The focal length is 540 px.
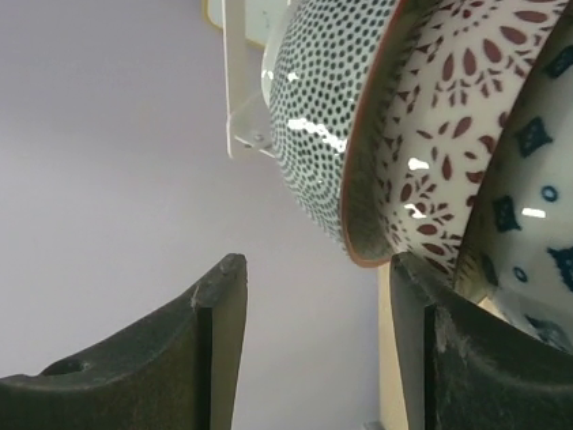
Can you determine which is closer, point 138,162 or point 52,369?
point 52,369

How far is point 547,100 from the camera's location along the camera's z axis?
10.9cm

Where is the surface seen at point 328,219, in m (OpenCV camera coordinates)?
(0.012, 0.001, 0.150)

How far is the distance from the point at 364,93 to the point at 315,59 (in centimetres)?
2.0

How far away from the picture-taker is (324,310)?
2.514ft

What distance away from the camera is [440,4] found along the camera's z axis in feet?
0.431

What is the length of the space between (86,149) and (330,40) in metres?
0.596

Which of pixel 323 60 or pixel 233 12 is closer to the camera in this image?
pixel 323 60

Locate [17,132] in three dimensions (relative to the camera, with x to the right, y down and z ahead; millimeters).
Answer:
(-322, -99, 656)

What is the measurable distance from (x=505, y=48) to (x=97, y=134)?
0.626 m

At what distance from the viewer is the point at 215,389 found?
104 mm

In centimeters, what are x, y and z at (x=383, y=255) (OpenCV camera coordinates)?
(3.0, 1.2, 16.4)

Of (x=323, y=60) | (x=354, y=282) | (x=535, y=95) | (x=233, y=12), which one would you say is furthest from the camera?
(x=354, y=282)

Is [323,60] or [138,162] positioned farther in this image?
[138,162]

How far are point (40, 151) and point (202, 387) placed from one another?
2.121 ft

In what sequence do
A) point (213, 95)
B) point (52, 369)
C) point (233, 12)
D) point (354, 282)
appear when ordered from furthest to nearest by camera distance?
point (354, 282) → point (213, 95) → point (233, 12) → point (52, 369)

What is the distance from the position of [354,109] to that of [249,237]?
0.606 metres

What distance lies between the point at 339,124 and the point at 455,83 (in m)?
0.030

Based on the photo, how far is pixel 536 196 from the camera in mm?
108

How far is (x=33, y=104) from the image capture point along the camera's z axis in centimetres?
65.1

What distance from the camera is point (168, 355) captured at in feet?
0.263

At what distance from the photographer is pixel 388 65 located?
131 millimetres

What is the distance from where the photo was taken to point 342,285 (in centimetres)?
76.1
